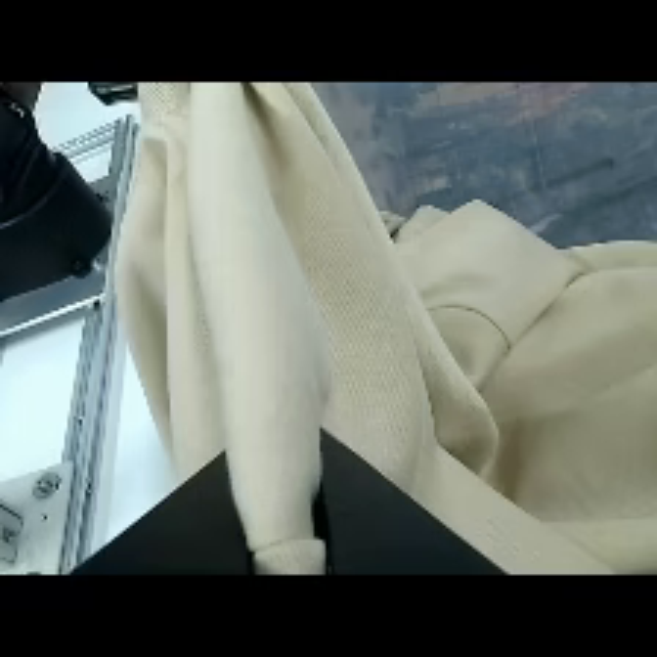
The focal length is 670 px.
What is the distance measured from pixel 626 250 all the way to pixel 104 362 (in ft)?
1.286

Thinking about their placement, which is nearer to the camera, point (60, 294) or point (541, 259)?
point (541, 259)

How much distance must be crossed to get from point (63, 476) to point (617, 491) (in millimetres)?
360

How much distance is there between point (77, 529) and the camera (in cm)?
45.4

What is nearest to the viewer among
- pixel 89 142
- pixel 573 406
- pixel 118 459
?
pixel 573 406

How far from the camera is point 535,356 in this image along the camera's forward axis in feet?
1.259

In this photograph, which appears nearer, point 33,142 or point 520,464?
point 520,464

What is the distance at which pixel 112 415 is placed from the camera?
20.31 inches

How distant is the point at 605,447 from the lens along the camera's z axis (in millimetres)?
316

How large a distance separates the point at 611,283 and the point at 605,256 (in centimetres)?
3.5

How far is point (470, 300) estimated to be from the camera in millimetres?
399

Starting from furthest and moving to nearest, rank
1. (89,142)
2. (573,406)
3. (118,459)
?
1. (89,142)
2. (118,459)
3. (573,406)

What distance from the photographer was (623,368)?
1.178ft

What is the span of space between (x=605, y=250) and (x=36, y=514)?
419 mm

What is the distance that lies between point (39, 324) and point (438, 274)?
0.387m

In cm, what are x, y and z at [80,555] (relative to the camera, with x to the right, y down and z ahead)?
(-13.5, 12.5, 44.3)

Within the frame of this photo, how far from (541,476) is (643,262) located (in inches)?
6.58

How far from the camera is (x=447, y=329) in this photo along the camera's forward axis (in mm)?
391

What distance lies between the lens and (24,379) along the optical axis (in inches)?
23.11

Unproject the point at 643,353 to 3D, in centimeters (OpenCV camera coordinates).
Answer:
(19.1, -0.7, 35.9)

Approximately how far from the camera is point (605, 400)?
32.8 cm

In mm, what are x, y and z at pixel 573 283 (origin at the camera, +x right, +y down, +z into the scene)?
(174, -51, 407)
